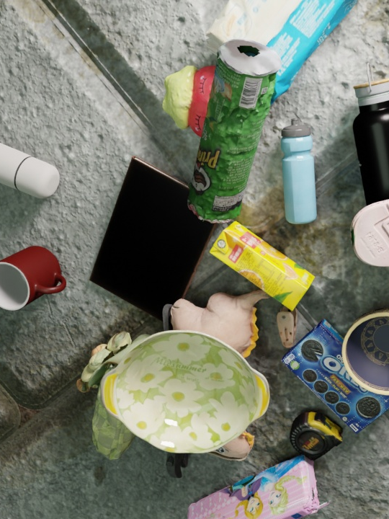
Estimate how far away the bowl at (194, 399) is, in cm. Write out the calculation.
Opposite edges: (99, 392), (269, 392)
Real span across the view: about 22.5 cm
Span in pixels = 269 - 99 = 170 px
Focal length: about 660 px
Distance = focal length * real span / span in pixels = 660 * 22.5 / 170 = 87.4 cm
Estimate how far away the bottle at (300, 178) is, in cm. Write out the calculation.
Opposite edges: (295, 119), (301, 223)
Real span across the view: about 13.2 cm
Span in pixels = sqrt((301 - 295)^2 + (223 - 119)^2) = 104 px
Distance = focal length * real span / span in pixels = 660 * 13.2 / 104 = 83.8 cm
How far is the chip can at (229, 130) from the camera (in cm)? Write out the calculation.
Opposite edges: (253, 41), (207, 221)
Real span across the view: about 22.0 cm
Span in pixels = sqrt((253 - 207)^2 + (221 - 41)^2) = 186 px
Distance = focal length * real span / span in pixels = 660 * 22.0 / 186 = 78.1 cm
